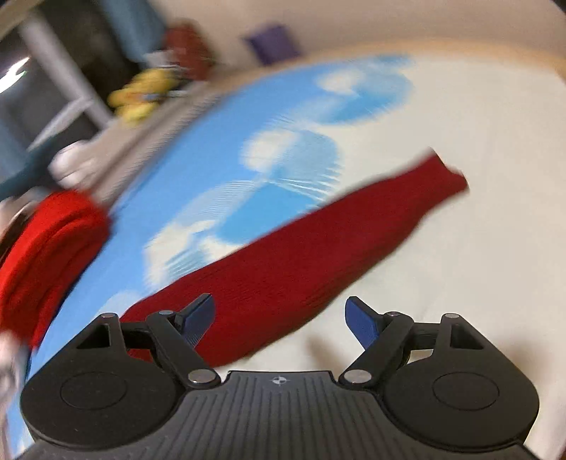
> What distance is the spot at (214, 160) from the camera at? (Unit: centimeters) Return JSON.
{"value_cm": 59}
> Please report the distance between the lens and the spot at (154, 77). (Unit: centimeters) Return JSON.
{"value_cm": 95}
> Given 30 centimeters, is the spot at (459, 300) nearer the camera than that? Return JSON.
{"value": true}
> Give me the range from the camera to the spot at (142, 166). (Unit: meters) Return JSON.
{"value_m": 0.95}
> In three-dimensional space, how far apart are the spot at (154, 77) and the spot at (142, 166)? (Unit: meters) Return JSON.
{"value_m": 0.45}
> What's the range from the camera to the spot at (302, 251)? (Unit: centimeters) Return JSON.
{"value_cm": 29}
